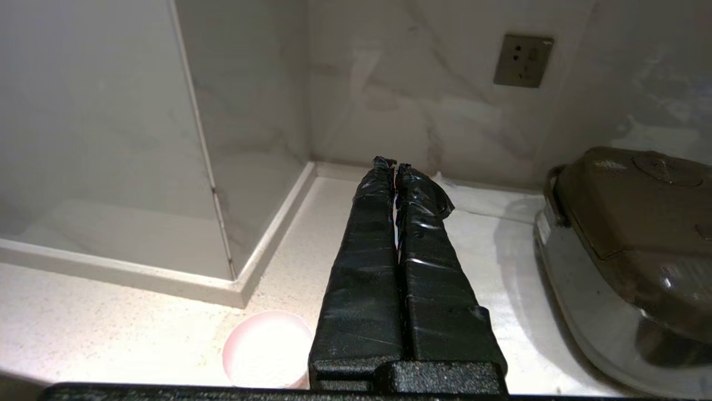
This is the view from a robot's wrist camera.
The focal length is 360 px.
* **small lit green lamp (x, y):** Not visible.
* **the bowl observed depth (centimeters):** 49
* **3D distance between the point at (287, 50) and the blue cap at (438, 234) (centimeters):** Not in frame.
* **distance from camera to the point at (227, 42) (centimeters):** 44
